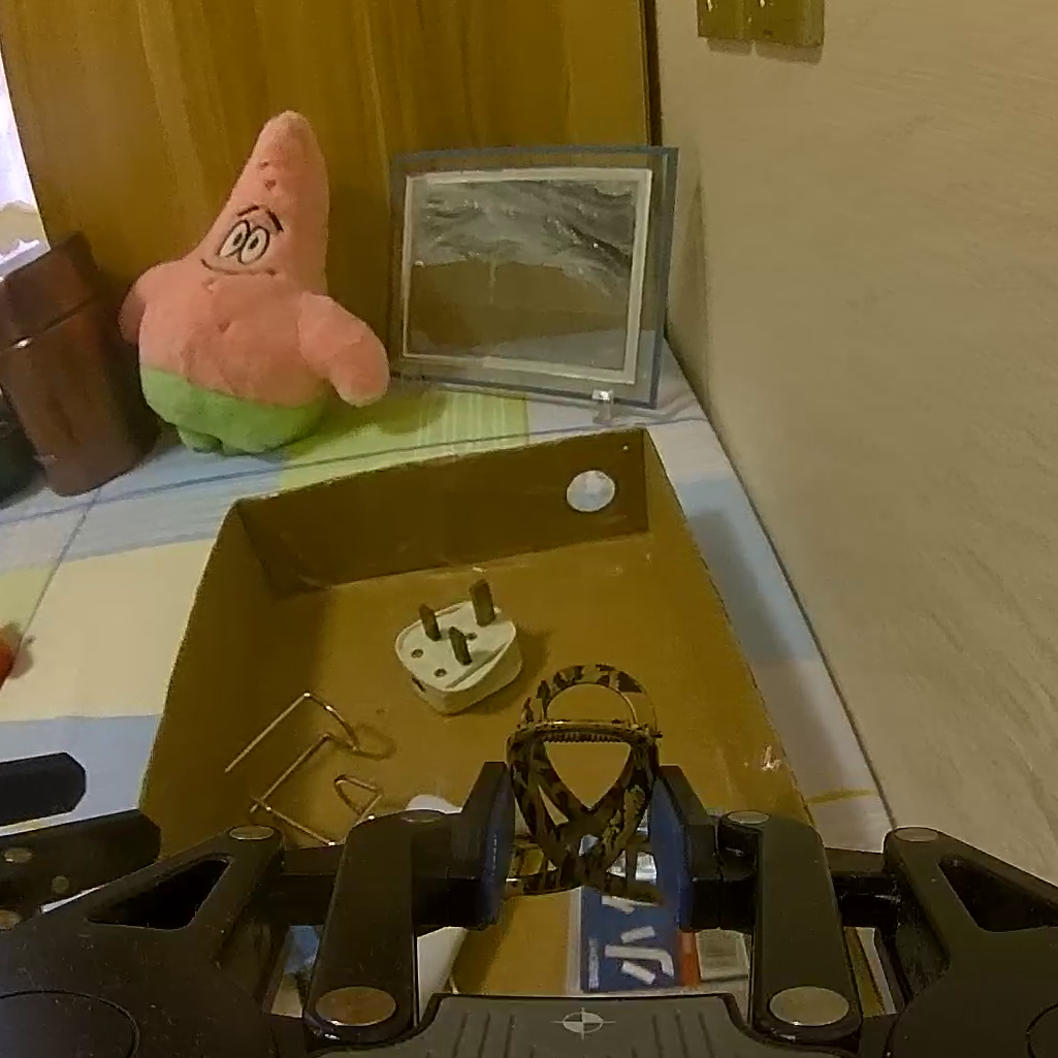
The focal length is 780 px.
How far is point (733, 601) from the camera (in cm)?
38.2
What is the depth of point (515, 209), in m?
0.47
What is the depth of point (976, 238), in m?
0.17
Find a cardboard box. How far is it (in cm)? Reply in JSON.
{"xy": [311, 585], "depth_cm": 39.6}
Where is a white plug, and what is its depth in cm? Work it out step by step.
Pixel: (459, 655)
Endpoints: (411, 678), (508, 619)
Size in the image = √((508 - 411)² + (678 - 619)²) = 114 px
Real size ≈ 5.0 cm
Depth = focal length · real size / size in the image = 780 · 5.0 / 114 = 34.2 cm
